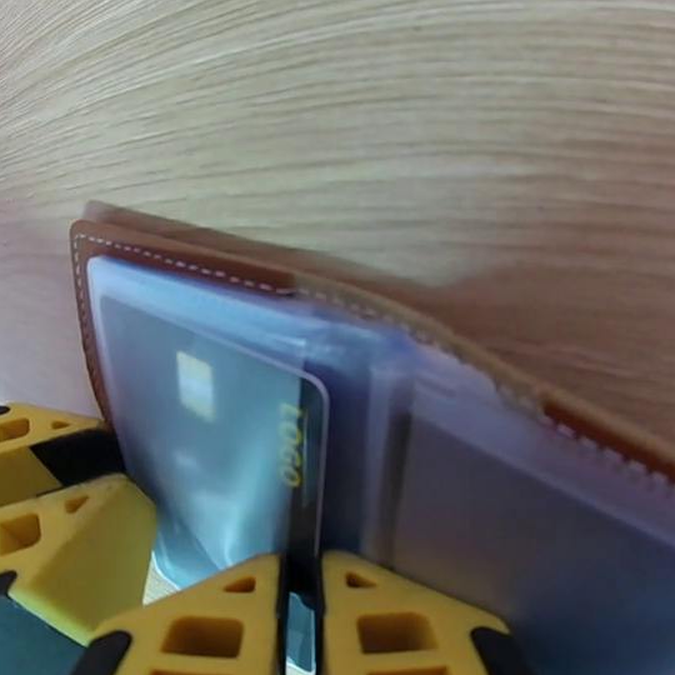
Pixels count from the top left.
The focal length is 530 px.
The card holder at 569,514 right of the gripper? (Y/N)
Y.

